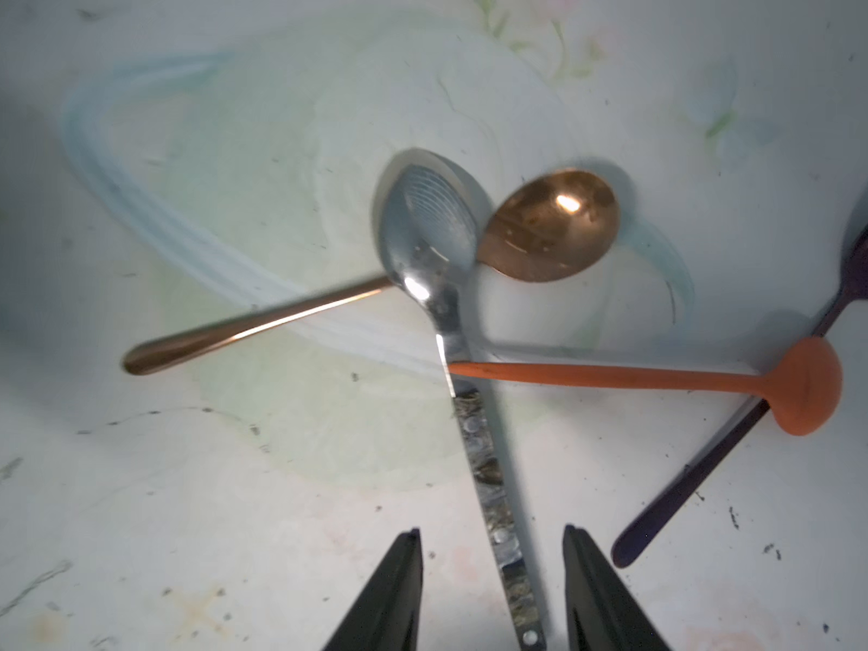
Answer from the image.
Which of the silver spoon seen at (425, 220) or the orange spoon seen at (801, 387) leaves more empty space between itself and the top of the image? the orange spoon
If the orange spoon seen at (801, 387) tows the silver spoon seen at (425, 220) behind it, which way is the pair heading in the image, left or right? right
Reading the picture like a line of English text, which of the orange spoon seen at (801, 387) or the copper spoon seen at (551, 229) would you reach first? the copper spoon
